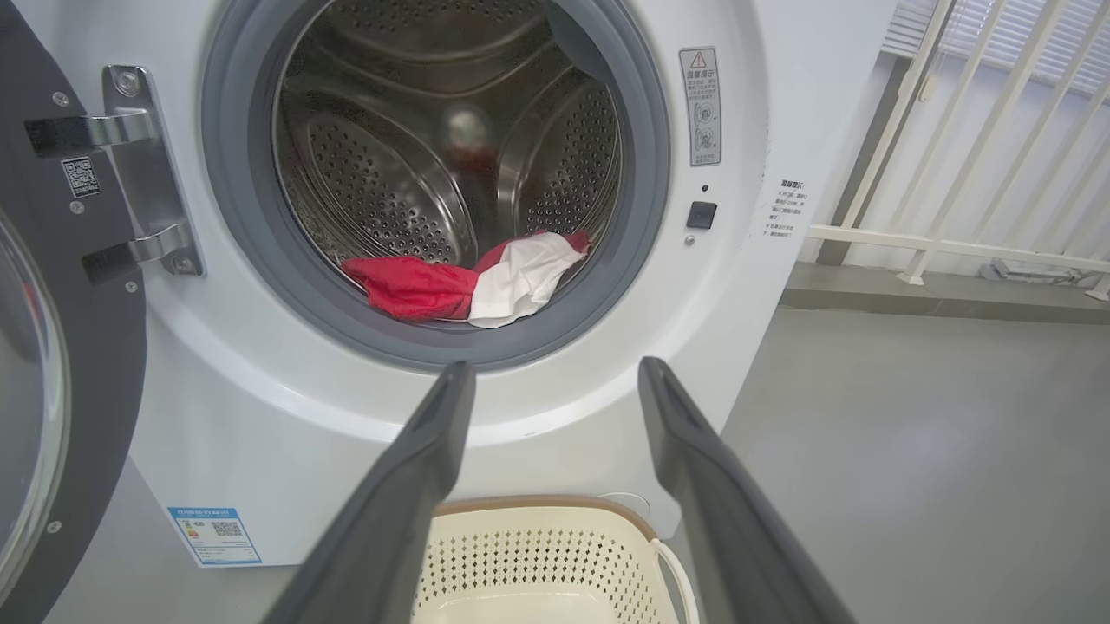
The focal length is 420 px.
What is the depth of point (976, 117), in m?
1.12
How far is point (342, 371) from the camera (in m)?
0.38
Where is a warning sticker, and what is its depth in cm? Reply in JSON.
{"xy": [699, 57], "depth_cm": 28.6}
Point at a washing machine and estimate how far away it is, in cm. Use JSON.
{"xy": [256, 139], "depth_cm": 28.6}
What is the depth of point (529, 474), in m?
0.46
